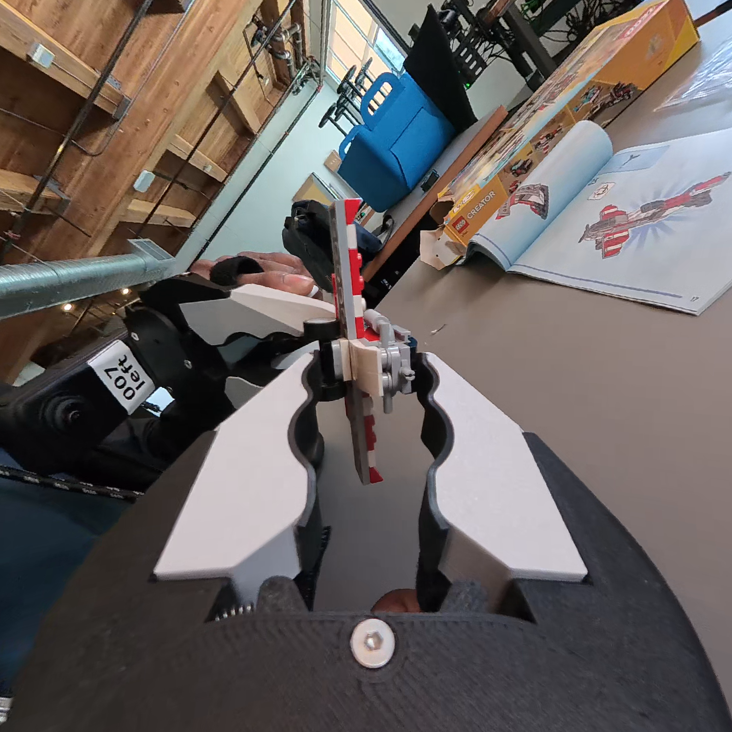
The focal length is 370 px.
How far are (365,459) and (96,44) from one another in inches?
200.85

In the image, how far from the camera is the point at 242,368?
0.218 metres

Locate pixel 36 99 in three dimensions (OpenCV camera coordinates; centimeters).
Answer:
(-280.4, -225.0, 339.6)

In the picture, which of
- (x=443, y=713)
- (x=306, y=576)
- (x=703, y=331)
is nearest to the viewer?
(x=443, y=713)

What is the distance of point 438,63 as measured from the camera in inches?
50.22

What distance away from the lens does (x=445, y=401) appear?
10.4cm

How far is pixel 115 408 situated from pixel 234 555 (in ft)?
0.659

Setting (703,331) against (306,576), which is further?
(306,576)

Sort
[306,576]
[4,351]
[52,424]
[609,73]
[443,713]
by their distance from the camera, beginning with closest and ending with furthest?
[443,713] → [52,424] → [306,576] → [609,73] → [4,351]

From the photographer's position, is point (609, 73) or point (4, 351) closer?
point (609, 73)

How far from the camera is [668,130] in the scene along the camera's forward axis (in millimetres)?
292

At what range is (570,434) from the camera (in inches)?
7.24

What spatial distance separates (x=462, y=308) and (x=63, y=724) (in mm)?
379

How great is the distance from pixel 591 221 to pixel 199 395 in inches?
12.38

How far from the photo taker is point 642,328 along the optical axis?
0.627 ft

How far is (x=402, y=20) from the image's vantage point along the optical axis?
2.873m

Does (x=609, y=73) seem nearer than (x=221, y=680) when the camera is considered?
No

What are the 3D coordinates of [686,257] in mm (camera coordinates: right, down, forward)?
(171, -57, 197)

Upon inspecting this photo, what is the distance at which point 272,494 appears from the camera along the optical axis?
0.246ft

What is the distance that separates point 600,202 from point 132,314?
13.56 inches

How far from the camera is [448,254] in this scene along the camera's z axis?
18.67 inches

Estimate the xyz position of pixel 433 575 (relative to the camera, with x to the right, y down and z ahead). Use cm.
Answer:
(3.5, 11.0, 18.6)

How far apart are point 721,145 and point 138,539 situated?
1.149ft
